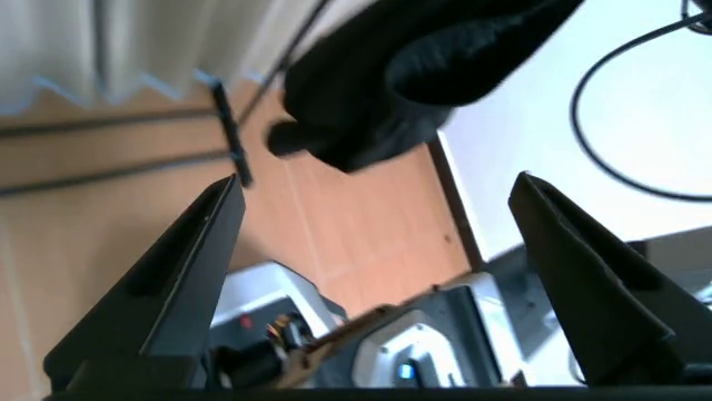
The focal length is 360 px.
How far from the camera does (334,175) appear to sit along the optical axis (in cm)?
154.4

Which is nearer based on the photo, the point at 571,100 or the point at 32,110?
the point at 32,110

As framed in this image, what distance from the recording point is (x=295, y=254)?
4.426ft

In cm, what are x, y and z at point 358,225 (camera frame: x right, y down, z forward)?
(3.3, 10.2, 154.4)

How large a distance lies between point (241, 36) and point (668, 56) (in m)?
1.33

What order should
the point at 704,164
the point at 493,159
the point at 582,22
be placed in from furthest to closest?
1. the point at 493,159
2. the point at 582,22
3. the point at 704,164

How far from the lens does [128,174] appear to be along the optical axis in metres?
1.12

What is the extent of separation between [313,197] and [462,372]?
105.0cm

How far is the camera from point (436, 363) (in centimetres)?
46.3

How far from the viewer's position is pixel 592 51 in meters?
1.28

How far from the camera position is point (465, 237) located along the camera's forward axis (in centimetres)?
184.7

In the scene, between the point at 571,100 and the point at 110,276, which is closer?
the point at 110,276

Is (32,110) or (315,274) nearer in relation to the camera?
(32,110)

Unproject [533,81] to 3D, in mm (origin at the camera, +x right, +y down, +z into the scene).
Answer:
(738, -482, 1462)

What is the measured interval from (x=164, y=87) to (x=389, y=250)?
1.06 metres

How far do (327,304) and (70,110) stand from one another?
37.95 inches

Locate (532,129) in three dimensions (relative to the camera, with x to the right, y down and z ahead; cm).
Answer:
(75.4, -29.7, 150.6)

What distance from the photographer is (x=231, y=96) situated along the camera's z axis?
1.39m

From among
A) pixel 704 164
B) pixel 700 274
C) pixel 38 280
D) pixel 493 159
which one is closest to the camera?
pixel 700 274

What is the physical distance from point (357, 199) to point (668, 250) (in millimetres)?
1180

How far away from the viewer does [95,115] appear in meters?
1.12

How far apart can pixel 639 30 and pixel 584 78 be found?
0.638 ft

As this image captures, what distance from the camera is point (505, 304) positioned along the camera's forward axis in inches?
20.84
